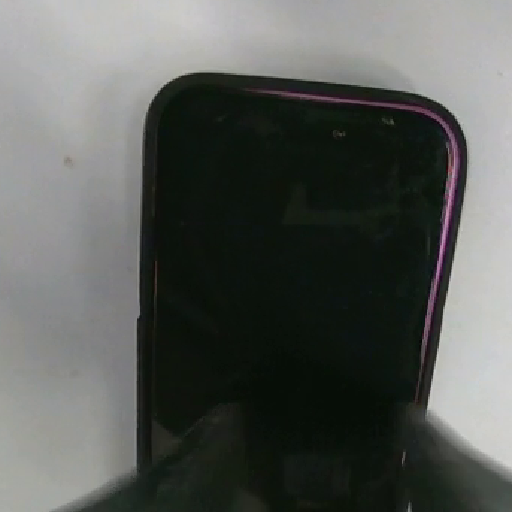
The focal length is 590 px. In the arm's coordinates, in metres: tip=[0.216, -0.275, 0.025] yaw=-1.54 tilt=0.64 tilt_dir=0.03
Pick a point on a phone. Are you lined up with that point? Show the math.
Phone: at (302, 199)
Where the gripper would land if lowered straight down: (318, 413)
Offset right in the image ≈ -0.002 m
Offset up in the image ≈ 0.053 m
Image right, in the arm's axes = (cos(yaw), sin(yaw)) = (cos(-1.54), sin(-1.54)) = (0.031, -1.000)
Image up, in the arm's axes = (-sin(yaw), cos(yaw)) = (1.000, 0.031)
Move = offset right × image right + offset up × image up = -0.002 × (0.031, -1.000) + 0.053 × (1.000, 0.031) = (0.053, 0.004) m
New position = tip + move = (0.216, -0.275) + (0.053, 0.004) = (0.269, -0.271) m
Distance to move = √(0.053² + 0.004²) = 0.053 m
Lined up (within 0.02 m)? 0.053 ≥ 0.02, so no
